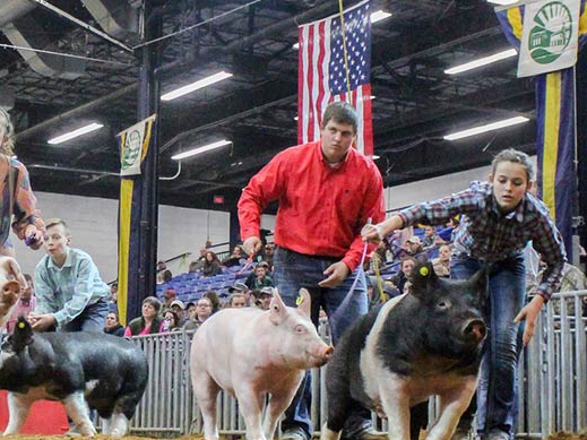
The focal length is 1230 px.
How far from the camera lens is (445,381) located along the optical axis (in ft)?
20.5

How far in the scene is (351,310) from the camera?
7054 mm

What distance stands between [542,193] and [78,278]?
515 centimetres

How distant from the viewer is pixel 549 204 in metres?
11.8

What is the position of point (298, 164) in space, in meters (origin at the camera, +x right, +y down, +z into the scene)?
(0.02, -0.31, 7.03)

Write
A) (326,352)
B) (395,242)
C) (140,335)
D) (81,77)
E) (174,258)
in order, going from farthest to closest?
(174,258), (81,77), (395,242), (140,335), (326,352)

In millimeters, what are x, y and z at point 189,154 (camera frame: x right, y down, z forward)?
(-2592, -1629, 30547)

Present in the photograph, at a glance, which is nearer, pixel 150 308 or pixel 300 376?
pixel 300 376

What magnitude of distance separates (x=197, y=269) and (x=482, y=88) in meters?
7.22

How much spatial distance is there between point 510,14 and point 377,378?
6.62 meters

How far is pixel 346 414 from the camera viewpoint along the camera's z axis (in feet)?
22.3

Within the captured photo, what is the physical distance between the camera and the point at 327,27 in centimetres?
1380

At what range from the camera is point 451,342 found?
19.5ft

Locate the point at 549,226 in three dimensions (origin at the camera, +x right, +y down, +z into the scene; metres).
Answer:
(1.37, 0.04, 6.73)

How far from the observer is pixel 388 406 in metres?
6.15

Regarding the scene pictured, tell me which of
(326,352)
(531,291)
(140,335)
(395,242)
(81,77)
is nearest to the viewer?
(326,352)

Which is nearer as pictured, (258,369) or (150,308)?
(258,369)

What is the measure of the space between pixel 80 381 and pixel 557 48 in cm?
571

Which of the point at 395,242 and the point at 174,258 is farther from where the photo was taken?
the point at 174,258

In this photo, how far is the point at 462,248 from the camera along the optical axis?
273 inches

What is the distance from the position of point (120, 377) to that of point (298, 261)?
237 centimetres

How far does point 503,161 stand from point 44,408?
666 cm

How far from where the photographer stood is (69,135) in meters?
28.3
